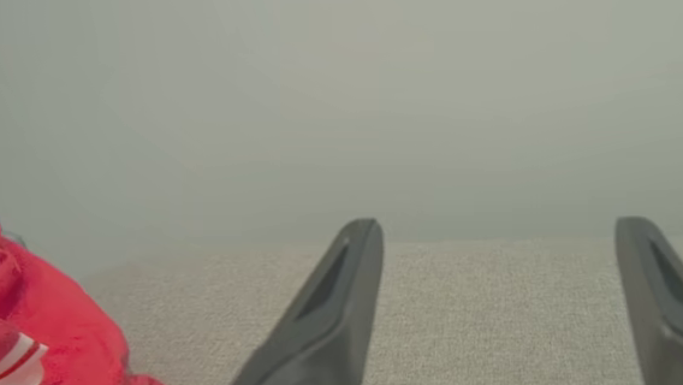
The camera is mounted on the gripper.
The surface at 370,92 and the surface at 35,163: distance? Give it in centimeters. 42.6 centimeters
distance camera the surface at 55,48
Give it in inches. 30.1 inches
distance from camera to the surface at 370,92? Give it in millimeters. 697 millimeters
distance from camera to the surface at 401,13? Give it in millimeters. 656 millimeters
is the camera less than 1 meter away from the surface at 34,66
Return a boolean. true
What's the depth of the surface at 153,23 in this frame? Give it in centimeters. 72.7 centimeters
